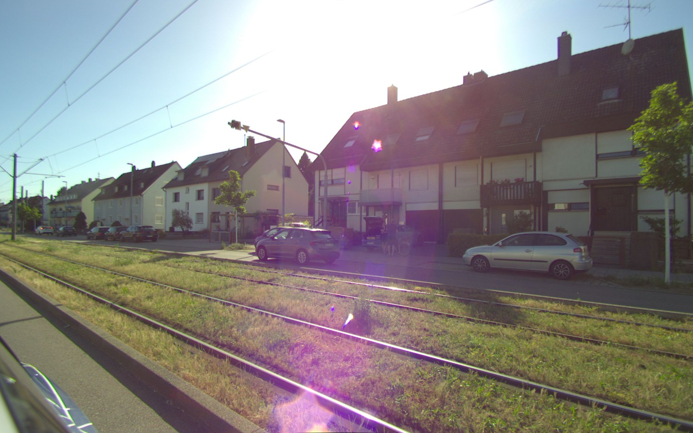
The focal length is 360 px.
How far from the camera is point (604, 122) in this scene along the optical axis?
58.7 ft

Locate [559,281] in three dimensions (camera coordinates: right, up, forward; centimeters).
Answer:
(664, -196, 1092)

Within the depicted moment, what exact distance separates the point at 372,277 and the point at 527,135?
14.2 meters

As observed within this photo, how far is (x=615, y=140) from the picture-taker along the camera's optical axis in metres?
17.8

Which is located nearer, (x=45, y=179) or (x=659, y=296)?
(x=659, y=296)

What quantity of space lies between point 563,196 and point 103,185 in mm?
88327

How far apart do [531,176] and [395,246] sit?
9.15 metres

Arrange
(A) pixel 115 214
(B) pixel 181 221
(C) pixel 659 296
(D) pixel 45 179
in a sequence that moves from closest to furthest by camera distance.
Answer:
(C) pixel 659 296
(D) pixel 45 179
(B) pixel 181 221
(A) pixel 115 214

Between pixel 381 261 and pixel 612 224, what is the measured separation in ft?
38.5

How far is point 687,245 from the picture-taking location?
43.4 feet

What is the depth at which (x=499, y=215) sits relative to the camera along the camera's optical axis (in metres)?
21.4

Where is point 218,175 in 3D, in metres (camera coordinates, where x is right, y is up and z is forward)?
(-14.64, 4.62, 43.11)

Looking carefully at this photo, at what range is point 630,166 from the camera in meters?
17.4

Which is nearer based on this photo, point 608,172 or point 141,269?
point 141,269

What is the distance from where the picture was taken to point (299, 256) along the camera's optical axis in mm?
13852

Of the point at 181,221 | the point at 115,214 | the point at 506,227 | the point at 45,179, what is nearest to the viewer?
the point at 506,227

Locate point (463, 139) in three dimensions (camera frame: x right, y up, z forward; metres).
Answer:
(7.79, 4.66, 22.82)

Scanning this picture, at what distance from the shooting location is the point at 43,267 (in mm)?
12712

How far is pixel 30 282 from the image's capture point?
30.4 ft

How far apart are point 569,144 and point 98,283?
21464 mm

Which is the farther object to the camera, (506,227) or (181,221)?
(181,221)

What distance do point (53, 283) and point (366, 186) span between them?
21.1 meters

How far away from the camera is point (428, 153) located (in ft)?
77.5
